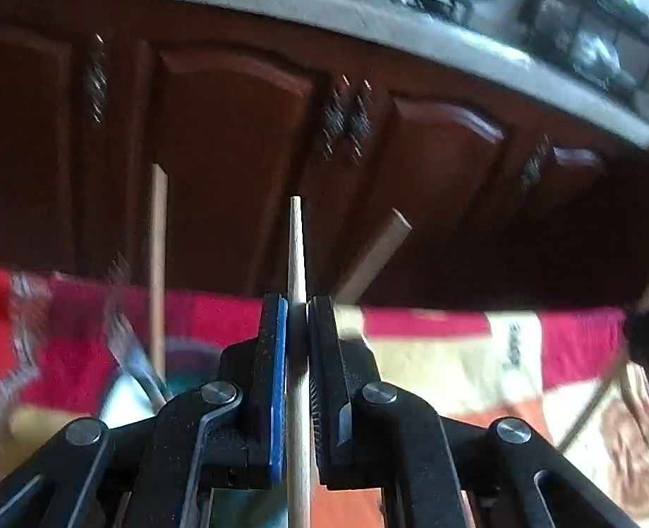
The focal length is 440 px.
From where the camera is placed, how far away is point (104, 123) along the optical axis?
24.76 inches

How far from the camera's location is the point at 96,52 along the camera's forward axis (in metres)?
0.544

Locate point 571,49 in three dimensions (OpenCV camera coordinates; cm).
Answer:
(72.9, -58.6, 99.5)

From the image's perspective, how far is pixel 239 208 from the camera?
0.792m

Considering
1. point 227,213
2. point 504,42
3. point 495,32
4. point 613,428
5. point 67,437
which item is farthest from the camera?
point 495,32

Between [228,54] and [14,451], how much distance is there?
591mm

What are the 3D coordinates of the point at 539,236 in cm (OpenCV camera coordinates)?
(53.1, -5.3, 98.2)

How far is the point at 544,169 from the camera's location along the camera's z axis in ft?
2.784

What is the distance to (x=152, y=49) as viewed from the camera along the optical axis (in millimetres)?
563

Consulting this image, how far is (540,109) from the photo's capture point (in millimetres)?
745

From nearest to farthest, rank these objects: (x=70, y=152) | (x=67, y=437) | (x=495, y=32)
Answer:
(x=67, y=437) → (x=70, y=152) → (x=495, y=32)

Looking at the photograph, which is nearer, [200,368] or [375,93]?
[200,368]

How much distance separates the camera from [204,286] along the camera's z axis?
91.6cm

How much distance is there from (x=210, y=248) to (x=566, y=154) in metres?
0.788

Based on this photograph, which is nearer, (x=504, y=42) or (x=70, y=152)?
(x=70, y=152)

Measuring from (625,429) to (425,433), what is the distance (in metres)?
0.596

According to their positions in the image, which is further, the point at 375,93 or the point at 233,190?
the point at 233,190

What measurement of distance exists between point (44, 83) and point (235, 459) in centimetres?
72.8

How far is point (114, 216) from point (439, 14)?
0.809m

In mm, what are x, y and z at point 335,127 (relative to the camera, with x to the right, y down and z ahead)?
(20, -229, 710)

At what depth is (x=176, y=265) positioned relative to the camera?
0.865 metres

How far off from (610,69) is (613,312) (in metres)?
0.942

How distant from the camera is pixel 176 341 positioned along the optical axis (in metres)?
0.241
